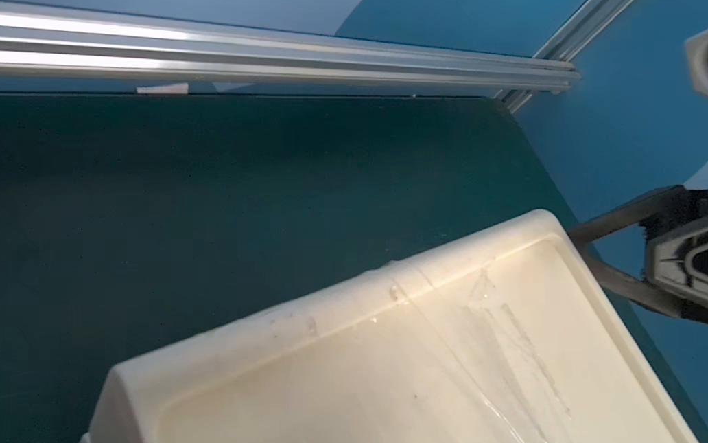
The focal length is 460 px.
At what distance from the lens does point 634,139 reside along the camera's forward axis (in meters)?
0.65

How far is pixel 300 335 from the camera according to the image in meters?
0.12

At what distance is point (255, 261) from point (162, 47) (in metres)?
0.17

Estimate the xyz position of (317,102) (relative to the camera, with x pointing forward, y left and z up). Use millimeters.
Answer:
(510, 41, 121)

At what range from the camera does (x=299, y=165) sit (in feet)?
1.49

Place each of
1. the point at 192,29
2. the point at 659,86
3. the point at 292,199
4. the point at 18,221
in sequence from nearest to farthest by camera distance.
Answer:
the point at 18,221, the point at 192,29, the point at 292,199, the point at 659,86

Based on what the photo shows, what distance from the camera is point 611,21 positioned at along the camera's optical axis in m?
0.65

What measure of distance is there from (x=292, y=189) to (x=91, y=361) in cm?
21.4

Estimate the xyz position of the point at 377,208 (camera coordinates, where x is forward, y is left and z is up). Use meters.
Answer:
(0.483, -0.024, 0.011)

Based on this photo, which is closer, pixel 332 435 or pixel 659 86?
pixel 332 435

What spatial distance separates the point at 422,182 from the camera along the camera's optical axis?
0.54 metres

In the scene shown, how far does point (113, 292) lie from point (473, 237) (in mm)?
253

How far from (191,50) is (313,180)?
0.16 metres

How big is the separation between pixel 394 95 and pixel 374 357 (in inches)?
19.69

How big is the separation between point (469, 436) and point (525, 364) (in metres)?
0.04

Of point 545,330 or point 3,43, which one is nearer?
point 545,330

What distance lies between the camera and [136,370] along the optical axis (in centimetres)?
10.2

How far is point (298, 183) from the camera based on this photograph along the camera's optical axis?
17.42 inches

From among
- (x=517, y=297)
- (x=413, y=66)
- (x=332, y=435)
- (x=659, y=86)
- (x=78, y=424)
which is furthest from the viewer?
(x=659, y=86)

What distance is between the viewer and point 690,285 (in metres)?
0.22

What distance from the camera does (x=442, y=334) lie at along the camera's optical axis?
149 millimetres

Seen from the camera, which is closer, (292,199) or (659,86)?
(292,199)

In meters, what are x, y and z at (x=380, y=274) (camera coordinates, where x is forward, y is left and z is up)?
(0.148, -0.008, -0.016)
